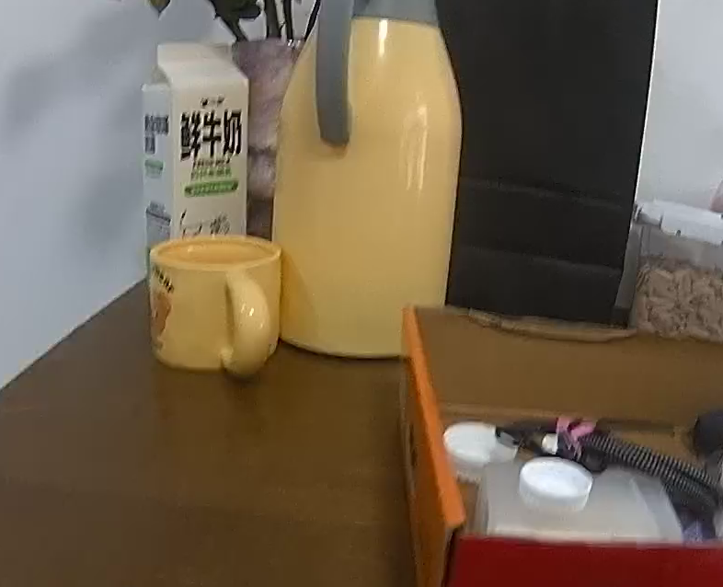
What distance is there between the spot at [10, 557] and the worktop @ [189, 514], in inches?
3.5

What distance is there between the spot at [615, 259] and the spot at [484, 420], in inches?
10.7

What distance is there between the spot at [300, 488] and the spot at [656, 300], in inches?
16.2

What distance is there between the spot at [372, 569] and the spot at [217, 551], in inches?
2.8

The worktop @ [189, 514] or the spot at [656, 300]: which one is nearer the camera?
worktop @ [189, 514]

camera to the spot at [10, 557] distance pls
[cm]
26.5

